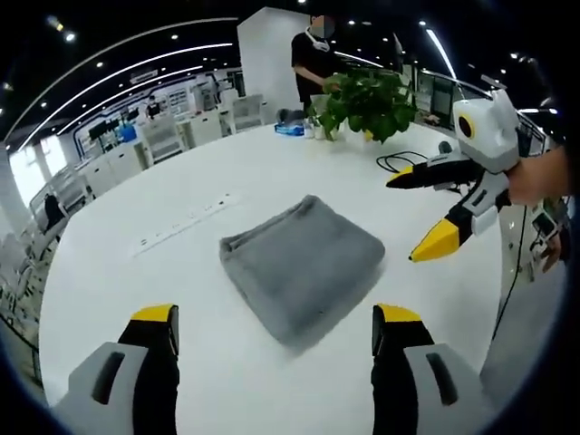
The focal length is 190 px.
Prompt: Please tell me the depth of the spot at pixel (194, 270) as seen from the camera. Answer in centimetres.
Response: roughly 28.1 cm

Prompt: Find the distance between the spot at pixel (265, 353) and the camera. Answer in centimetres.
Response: roughly 18.2 cm

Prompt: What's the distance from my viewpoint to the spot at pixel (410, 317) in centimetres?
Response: roughly 7.8 cm

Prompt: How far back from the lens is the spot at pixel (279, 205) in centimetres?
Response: roughly 39.8 cm

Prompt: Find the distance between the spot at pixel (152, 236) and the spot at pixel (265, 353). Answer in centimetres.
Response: roughly 33.6 cm

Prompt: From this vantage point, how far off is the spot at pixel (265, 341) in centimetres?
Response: roughly 19.5 cm

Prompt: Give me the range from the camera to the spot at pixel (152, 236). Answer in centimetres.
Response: roughly 35.1 cm

